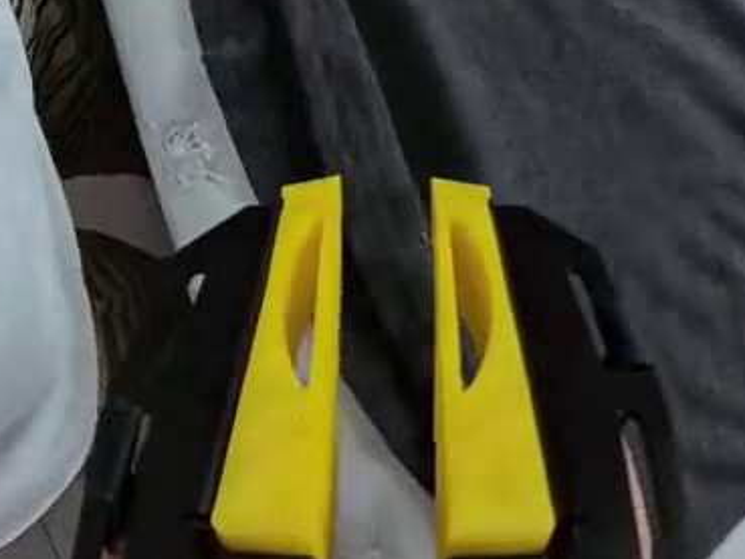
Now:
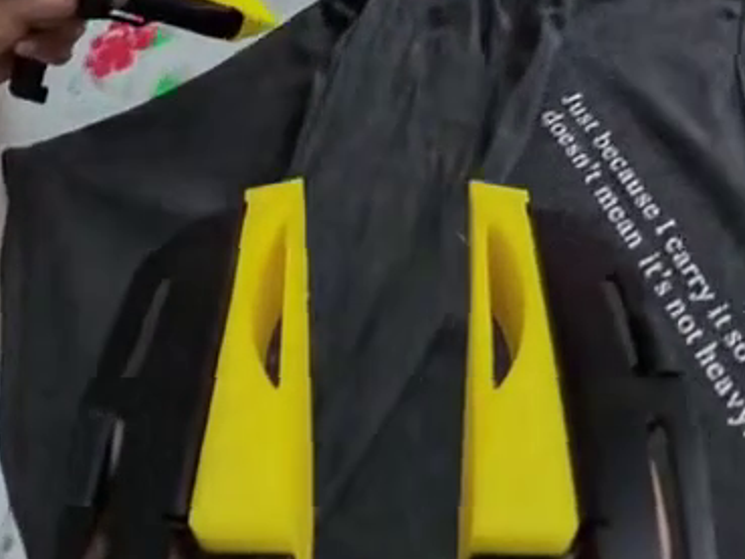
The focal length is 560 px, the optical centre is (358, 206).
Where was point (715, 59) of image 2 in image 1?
out of view
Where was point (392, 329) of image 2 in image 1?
out of view
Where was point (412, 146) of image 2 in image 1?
out of view
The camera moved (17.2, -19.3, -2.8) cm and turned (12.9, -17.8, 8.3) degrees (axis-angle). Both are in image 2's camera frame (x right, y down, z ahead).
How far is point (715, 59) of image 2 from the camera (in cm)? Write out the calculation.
Same point in image 1: out of view, so can't triangulate
Depth ~ 26.8 cm
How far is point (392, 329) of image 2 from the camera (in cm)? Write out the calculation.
Same point in image 1: out of view, so can't triangulate
Depth ~ 25.9 cm
